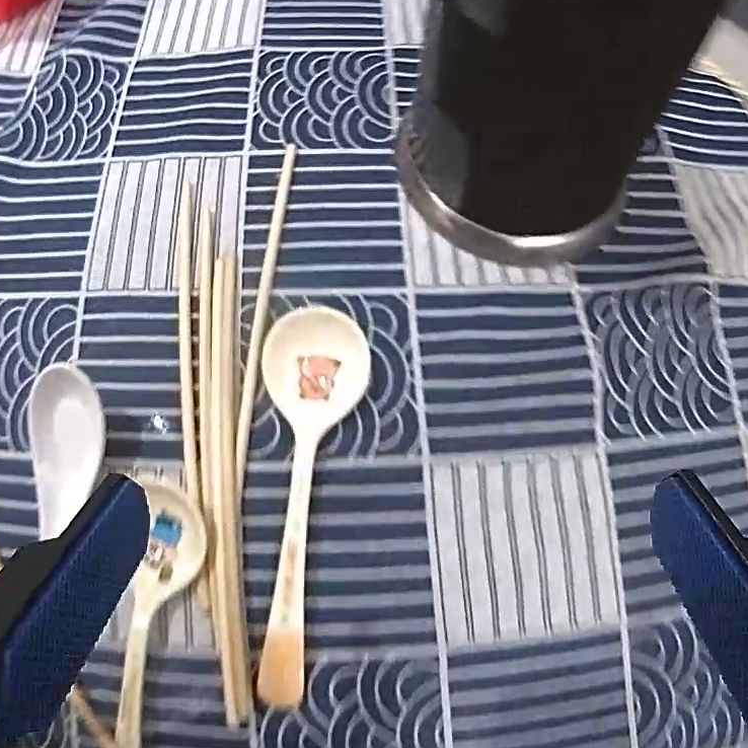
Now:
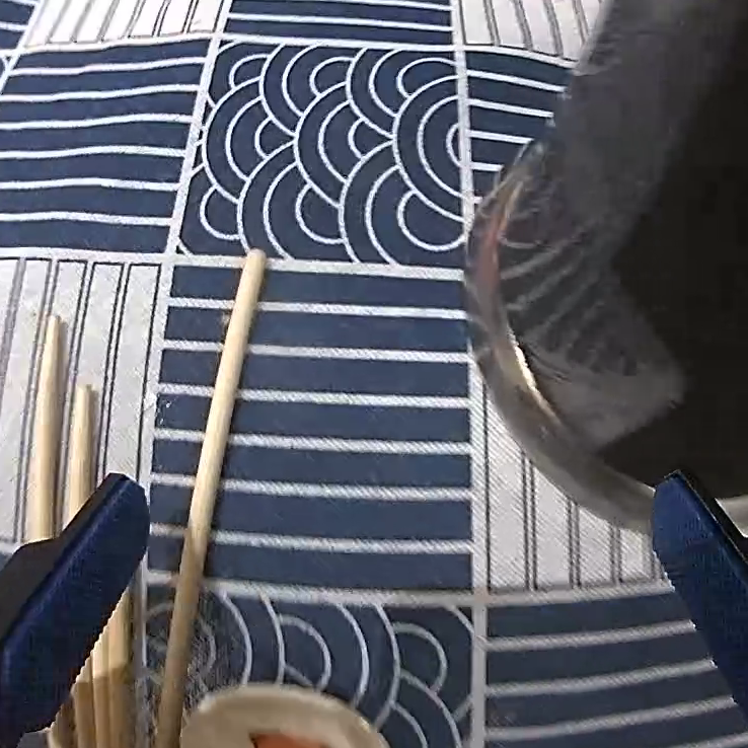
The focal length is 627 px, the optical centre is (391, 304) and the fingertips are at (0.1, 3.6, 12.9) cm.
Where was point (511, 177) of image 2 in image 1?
[414, 105]
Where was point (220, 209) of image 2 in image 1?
[270, 129]
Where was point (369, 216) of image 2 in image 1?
[345, 128]
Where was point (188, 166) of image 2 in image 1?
[250, 111]
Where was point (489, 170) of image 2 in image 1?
[405, 105]
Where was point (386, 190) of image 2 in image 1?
[353, 116]
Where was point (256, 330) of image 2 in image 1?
[293, 180]
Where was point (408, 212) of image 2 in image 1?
[365, 125]
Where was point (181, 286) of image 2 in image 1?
[254, 164]
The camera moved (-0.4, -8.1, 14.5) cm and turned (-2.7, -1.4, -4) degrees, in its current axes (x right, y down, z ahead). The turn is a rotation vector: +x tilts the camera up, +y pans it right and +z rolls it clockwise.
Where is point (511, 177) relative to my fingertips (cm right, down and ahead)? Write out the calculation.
Match in image 1: (414, 105)
Lens distortion: too large to triangulate
Depth by eye ≈ 15.2 cm
Right of the camera = (x - centre x) × depth / focal length = (511 - 391) × 15.2 / 627 = 2.9 cm
Down from the camera = (y - centre y) × depth / focal length = (177 - 304) × 15.2 / 627 = -3.1 cm
From the fingertips = (right, down, depth) - fingertips = (2.9, -3.1, 15.2) - (0.1, 3.6, 12.9) = (2.8, -6.7, 2.3) cm
Is that point where the fingertips would close? no
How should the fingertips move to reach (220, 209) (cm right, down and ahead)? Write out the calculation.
Match in image 1: (270, 129)
Lens distortion: too large to triangulate
Depth by eye ≈ 15.2 cm
Right of the camera ≈ -4.3 cm
Down from the camera ≈ -2.4 cm
From the fingertips = (right, down, depth) - fingertips = (-4.3, -2.4, 15.2) - (0.1, 3.6, 12.9) = (-4.4, -6.0, 2.3) cm
Is that point where the fingertips would close? no
